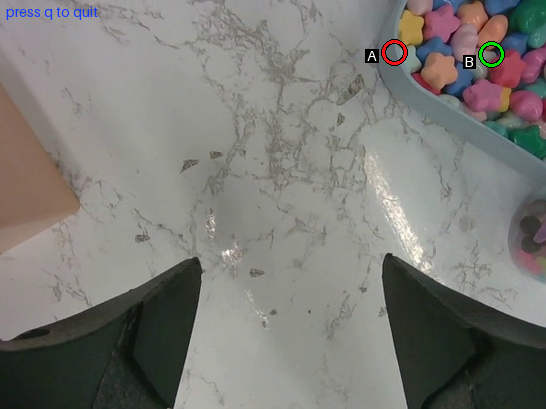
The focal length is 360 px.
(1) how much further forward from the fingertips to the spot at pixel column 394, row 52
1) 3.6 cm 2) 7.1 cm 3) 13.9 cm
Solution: 3
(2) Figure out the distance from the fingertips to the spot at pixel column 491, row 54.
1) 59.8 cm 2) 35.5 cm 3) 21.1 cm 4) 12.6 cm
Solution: 3
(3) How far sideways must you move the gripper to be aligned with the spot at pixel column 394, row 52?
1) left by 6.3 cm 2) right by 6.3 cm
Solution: 2
